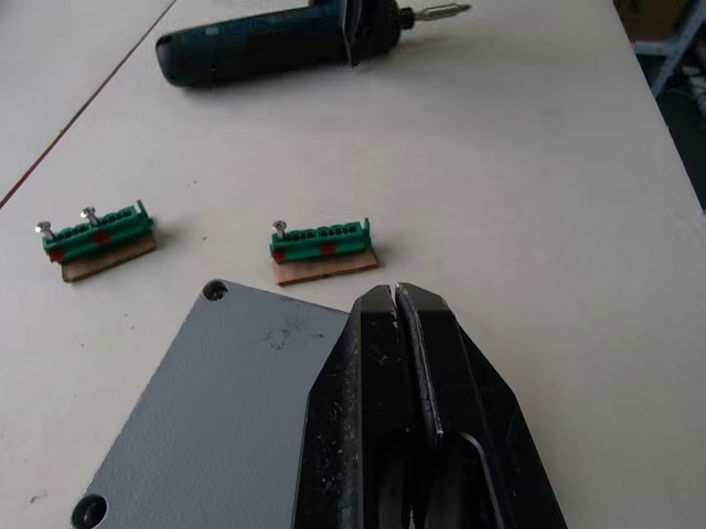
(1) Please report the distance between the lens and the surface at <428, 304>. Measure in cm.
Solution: The surface at <428, 304> is at a depth of 7.8 cm.
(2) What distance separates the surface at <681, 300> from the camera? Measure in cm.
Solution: The z-distance from the camera to the surface at <681, 300> is 20.5 cm.
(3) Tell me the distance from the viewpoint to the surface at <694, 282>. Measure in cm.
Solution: Measured from the camera, the surface at <694, 282> is 21.1 cm away.
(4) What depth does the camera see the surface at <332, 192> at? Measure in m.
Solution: Along the camera's viewing axis, the surface at <332, 192> is 0.247 m out.
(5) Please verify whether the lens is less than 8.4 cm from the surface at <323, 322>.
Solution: No.
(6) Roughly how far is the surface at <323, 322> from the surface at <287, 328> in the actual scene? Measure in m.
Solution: The direct distance between the surface at <323, 322> and the surface at <287, 328> works out to 0.012 m.
